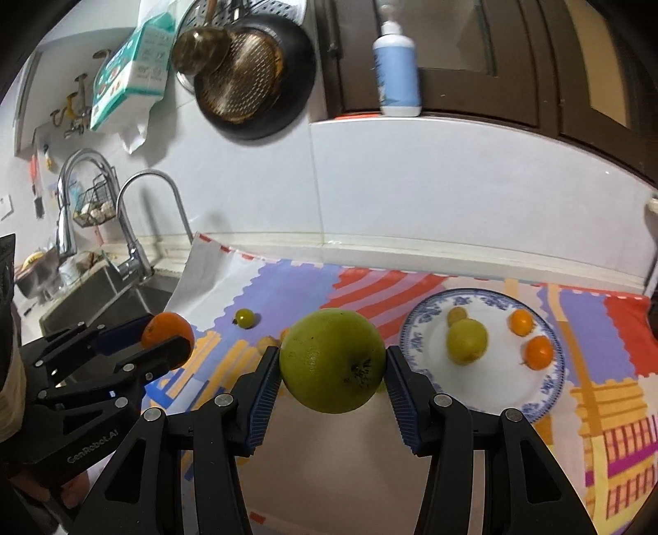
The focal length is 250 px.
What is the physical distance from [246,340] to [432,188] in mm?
331

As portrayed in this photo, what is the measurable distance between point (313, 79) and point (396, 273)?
0.32 m

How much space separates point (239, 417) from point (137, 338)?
0.13 metres

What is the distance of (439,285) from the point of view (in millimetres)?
362

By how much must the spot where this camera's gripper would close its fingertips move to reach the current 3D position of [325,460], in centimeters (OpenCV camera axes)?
(-0.7, 11.8, 5.4)

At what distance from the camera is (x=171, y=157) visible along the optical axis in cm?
42.2

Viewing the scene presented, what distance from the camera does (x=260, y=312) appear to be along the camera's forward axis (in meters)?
0.36

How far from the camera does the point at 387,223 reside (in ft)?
1.25

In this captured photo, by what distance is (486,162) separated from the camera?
10.71 inches

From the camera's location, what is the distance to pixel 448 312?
1.027ft

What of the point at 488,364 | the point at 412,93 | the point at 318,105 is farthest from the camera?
the point at 318,105

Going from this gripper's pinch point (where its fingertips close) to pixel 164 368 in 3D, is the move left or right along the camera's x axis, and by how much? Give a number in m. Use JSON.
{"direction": "left", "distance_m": 0.094}

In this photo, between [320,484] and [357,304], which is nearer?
[320,484]

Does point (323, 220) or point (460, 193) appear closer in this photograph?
point (460, 193)

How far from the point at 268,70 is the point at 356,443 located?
1.465ft

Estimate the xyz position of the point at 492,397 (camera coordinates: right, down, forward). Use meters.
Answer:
(0.163, 0.116, 0.203)

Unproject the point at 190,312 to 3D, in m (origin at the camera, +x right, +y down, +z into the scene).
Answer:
(-0.245, 0.051, 0.387)

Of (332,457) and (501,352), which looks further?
(501,352)

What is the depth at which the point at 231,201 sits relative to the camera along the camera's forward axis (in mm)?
445

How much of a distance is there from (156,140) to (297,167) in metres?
0.38

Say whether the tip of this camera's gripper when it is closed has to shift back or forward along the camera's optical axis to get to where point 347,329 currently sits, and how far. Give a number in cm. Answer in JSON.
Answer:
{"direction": "back", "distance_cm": 2.7}

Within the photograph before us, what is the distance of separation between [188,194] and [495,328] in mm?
618

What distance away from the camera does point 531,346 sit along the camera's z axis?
0.705ft

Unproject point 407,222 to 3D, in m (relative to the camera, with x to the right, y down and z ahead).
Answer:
(0.114, -0.093, 0.368)

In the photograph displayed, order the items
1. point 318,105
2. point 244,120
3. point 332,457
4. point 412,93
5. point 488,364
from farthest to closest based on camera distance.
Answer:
point 318,105 → point 244,120 → point 412,93 → point 488,364 → point 332,457

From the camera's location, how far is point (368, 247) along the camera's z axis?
407 mm

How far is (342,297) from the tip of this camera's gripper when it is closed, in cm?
24.6
